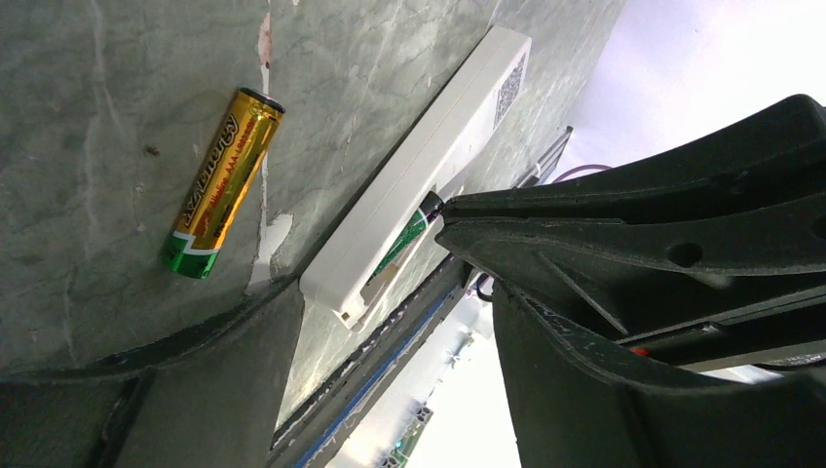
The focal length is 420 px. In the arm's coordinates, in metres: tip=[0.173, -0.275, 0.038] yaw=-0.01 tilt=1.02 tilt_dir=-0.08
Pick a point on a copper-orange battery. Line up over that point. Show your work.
Copper-orange battery: at (253, 114)
Spot straight below the gripper: (373, 273)
Gap right in the image ≈ -0.016 m
Gap up in the image ≈ 0.076 m
Image right, in the arm's axes = (cos(yaw), sin(yaw)) = (cos(-0.01), sin(-0.01)) = (1.000, -0.010)
Image up, in the arm's axes = (-sin(yaw), cos(yaw)) = (0.010, 1.000)
Move = gap right × image right + gap up × image up = -0.016 × (1.000, -0.010) + 0.076 × (0.010, 1.000) = (-0.015, 0.076) m
Target = tip + move = (0.173, -0.275) + (-0.015, 0.076) = (0.158, -0.199) m
Distance to move = √((-0.015)² + 0.076²) = 0.077 m
Lined up before moving (within 0.02 m)? 0.077 ≥ 0.02, so no
